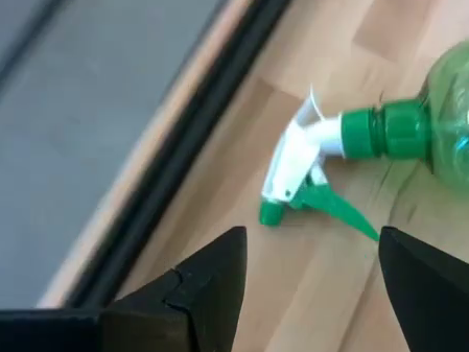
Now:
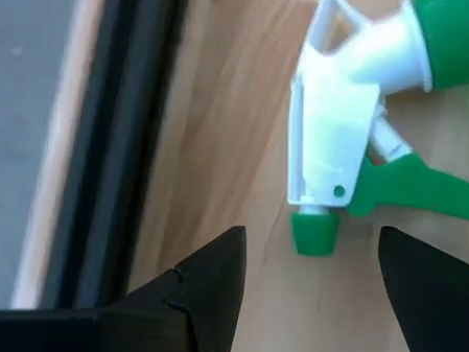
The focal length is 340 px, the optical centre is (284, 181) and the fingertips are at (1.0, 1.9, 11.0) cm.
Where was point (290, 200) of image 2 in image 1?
[263, 192]
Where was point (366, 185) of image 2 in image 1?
[301, 193]
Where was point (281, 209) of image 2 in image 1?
[257, 198]
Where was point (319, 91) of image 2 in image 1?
[292, 144]
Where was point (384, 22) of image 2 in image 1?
[330, 120]
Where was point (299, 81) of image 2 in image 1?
[285, 137]
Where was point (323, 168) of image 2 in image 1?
[283, 180]
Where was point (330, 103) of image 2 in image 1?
[296, 151]
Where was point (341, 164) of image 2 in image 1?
[291, 180]
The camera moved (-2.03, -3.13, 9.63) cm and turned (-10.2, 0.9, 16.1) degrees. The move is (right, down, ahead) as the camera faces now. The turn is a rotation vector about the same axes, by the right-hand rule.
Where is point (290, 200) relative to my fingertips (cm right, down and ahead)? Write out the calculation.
Match in image 1: (263, 192)
Lens distortion: small
Without the rotation = (263, 192) rotated by (10.2, -0.9, -16.1) degrees = (253, 138)
Parallax in y = 138 - 200 = -62 px
Pixels from centre = 138 - 181 = -43 px
Depth = (focal length · move down - pixels from centre · move ahead) / parallax = (340 · (-3.13) - (-43) · 9.63) / (-62) = (-1064.2 - (-414.09)) / (-62) = -650.11 / (-62) = 10.5 cm
Right of the camera = (x - centre x) · depth / focal length = (290 - 284) · 10.5 / 340 = 0.2 cm
Down from the camera = (y - centre y) · depth / focal length = (200 - 181) · 10.5 / 340 = 0.6 cm
Offset = (right, down, depth) - fingertips = (0.2, 0.6, 10.5) - (1.0, 1.9, 11.0) = (-0.8, -1.3, -0.5) cm
Would closing now pinch that exact spot? maybe
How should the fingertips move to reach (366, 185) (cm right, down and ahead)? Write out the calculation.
Match in image 1: (301, 193)
Lens distortion: small
Without the rotation = (301, 193) rotated by (10.2, -0.9, -16.1) degrees = (290, 128)
Parallax in x = 290 - 366 = -76 px
Pixels from centre = 290 - 284 = 6 px
Depth = (focal length · move right - pixels from centre · move ahead) / parallax = (340 · (-2.03) - 6 · 9.63) / (-76) = (-690.2 - 57.78) / (-76) = -747.98 / (-76) = 9.8 cm
Right of the camera = (x - centre x) · depth / focal length = (366 - 284) · 9.8 / 340 = 2.4 cm
Down from the camera = (y - centre y) · depth / focal length = (185 - 181) · 9.8 / 340 = 0.1 cm
Offset = (right, down, depth) - fingertips = (2.4, 0.1, 9.8) - (1.0, 1.9, 11.0) = (1.4, -1.8, -1.2) cm
Would closing now pinch that exact spot? no
